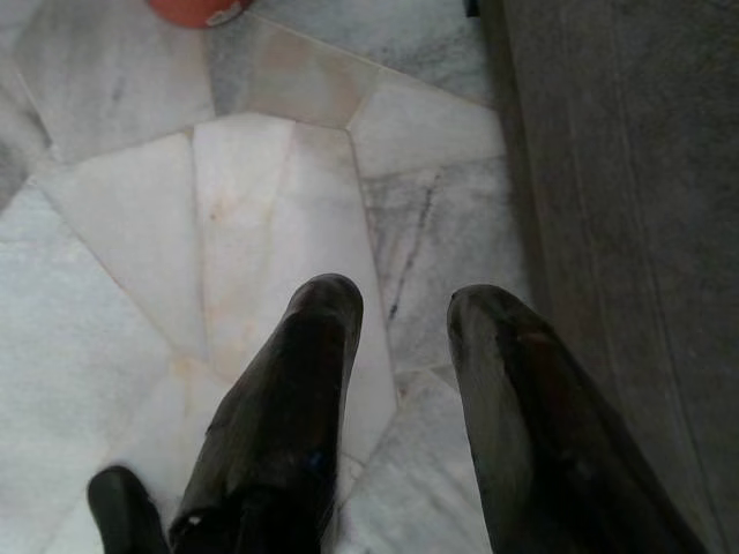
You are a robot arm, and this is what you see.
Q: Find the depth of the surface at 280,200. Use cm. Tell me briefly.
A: 68.8 cm or so.
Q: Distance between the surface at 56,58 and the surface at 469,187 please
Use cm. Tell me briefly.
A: Best guess: 65.5 cm.
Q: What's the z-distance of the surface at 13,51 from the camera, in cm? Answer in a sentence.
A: It's roughly 69.6 cm from the lens.
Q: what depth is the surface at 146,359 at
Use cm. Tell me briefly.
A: 64.8 cm, roughly.
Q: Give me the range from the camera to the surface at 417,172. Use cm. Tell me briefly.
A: Roughly 70.4 cm.
